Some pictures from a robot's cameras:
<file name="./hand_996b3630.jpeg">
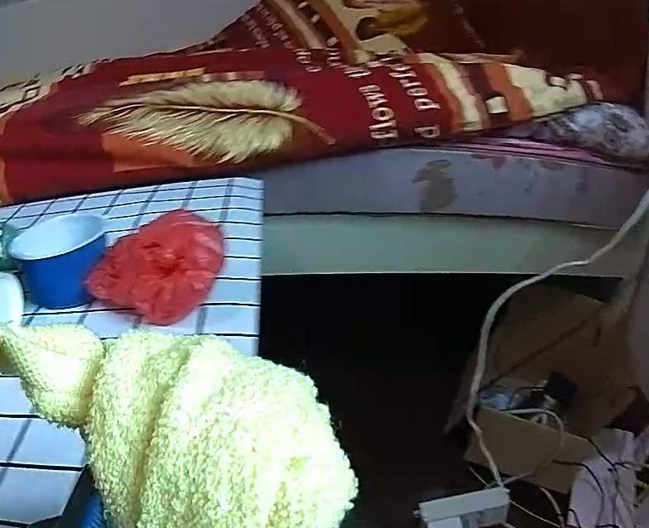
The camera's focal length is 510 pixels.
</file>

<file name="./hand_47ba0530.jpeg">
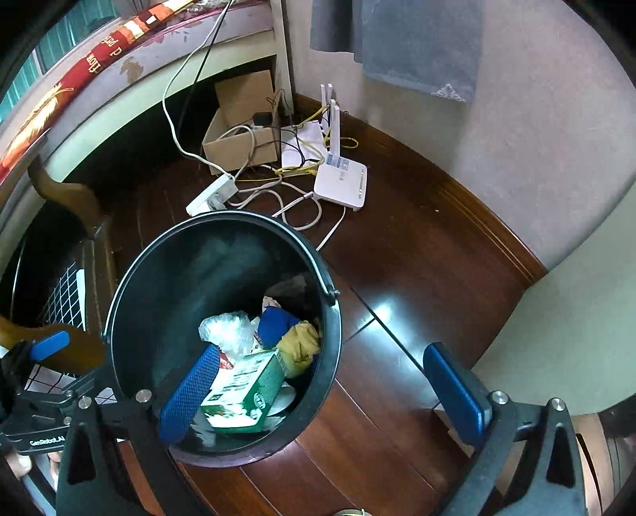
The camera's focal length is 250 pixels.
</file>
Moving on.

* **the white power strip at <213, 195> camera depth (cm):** 50
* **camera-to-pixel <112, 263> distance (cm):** 42
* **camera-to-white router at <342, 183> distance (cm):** 51
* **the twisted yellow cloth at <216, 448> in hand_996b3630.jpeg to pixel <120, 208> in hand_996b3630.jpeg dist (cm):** 51
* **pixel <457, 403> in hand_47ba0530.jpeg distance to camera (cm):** 7
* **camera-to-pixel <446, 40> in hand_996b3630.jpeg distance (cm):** 128
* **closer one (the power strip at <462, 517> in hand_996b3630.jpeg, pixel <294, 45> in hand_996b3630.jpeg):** power strip at <462, 517> in hand_996b3630.jpeg
